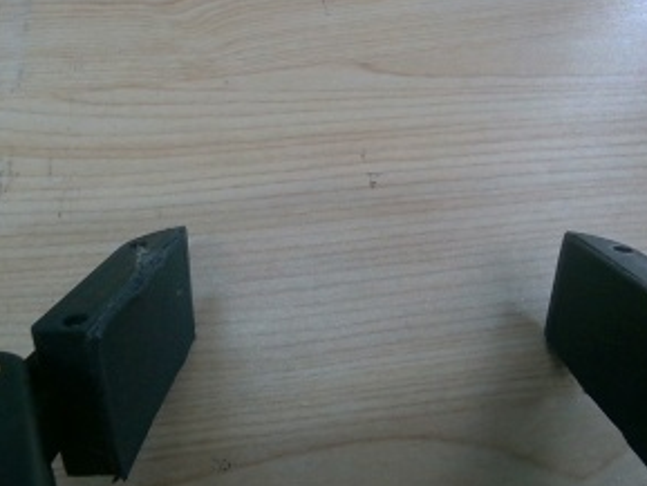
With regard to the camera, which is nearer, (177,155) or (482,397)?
(482,397)

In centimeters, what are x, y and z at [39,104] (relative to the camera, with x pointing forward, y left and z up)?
(13.2, 7.7, 3.8)

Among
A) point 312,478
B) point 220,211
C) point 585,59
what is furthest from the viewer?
point 585,59

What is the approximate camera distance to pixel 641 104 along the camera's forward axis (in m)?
0.13

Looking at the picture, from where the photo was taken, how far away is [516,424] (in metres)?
0.09

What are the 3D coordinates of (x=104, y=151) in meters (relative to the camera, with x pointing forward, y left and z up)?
(0.125, 0.056, 0.024)

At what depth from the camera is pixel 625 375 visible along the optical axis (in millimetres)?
72

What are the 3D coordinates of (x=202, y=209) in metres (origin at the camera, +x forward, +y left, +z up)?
(0.117, 0.029, 0.008)

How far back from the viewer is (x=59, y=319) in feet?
0.20

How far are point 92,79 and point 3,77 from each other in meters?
0.03

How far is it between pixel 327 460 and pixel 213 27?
0.404 ft

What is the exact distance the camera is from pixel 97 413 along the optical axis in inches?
2.46

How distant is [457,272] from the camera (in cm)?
10.9

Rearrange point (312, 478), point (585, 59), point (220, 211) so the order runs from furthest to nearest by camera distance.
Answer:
1. point (585, 59)
2. point (220, 211)
3. point (312, 478)

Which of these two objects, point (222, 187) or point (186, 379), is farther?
point (222, 187)

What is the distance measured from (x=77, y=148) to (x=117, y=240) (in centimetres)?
3.1

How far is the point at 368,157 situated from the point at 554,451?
0.250 feet

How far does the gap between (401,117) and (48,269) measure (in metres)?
0.09

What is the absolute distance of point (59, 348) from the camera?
60 millimetres

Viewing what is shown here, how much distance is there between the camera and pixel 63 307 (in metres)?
0.07

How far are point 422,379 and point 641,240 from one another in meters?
0.06

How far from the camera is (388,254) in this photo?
0.11 metres
